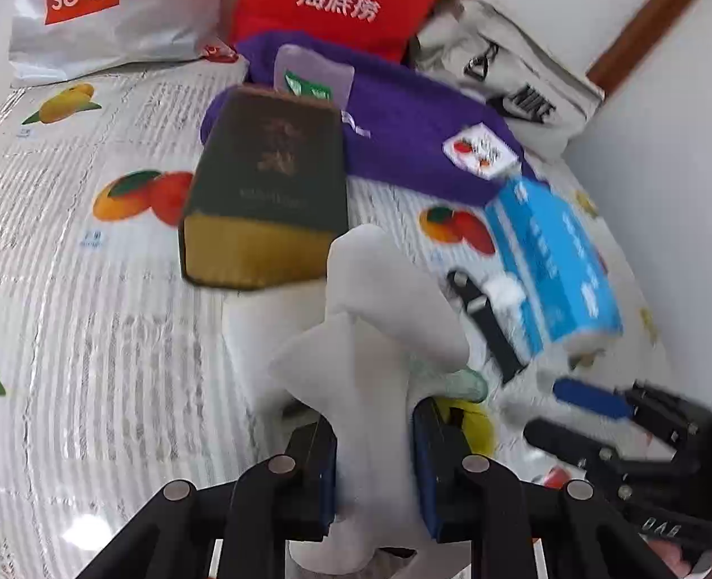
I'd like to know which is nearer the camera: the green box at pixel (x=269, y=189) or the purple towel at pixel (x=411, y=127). the green box
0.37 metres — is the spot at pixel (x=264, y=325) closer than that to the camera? yes
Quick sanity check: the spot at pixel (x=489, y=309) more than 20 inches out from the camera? no
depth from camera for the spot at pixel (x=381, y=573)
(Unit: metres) approx. 0.133 metres
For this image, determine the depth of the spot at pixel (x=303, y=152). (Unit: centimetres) approx. 17.4 centimetres
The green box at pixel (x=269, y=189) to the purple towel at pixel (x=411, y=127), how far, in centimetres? approx. 26.3 centimetres
